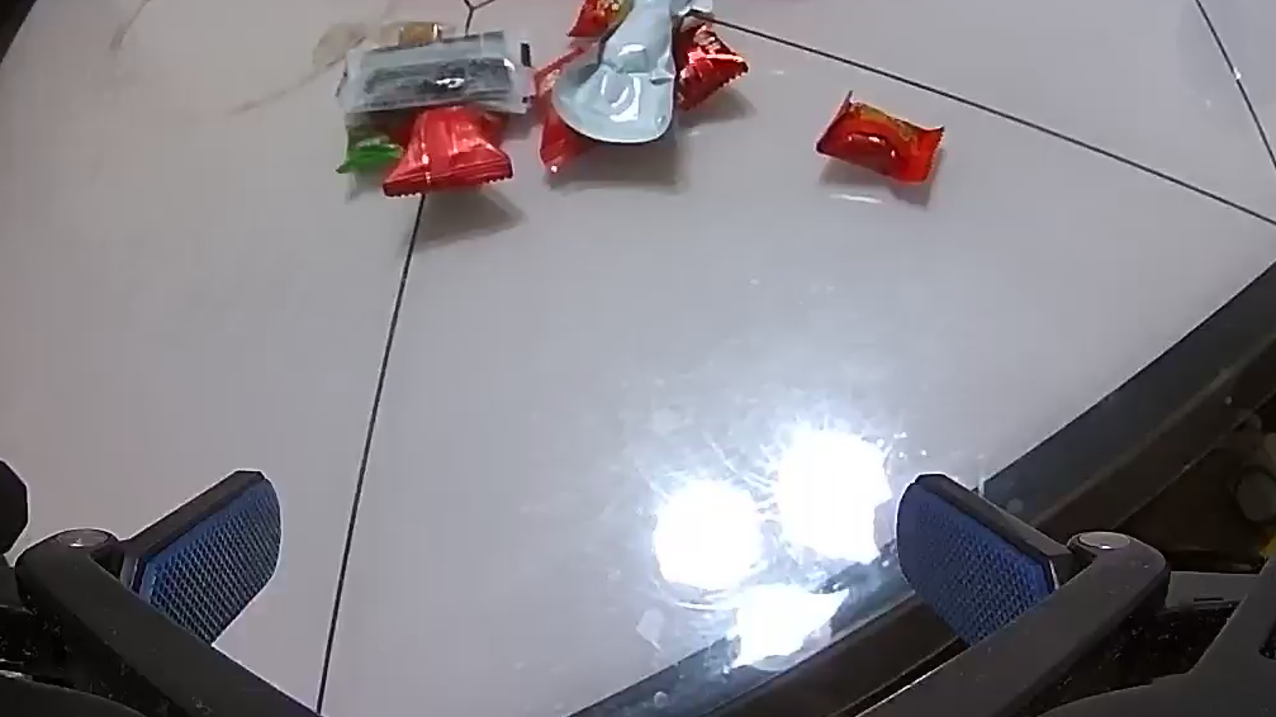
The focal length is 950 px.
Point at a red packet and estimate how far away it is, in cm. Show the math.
Position in the image: (861, 136)
Edges: (830, 124), (934, 160)
Size in pixels = sqrt((934 - 830)^2 + (160 - 124)^2) = 110 px
Actual size ≈ 4.5 cm
Distance from the camera = focal length * actual size / size in pixels = 950 * 4.5 / 110 = 38.9 cm
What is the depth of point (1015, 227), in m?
0.345
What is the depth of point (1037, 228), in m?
0.344
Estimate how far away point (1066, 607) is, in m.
0.074
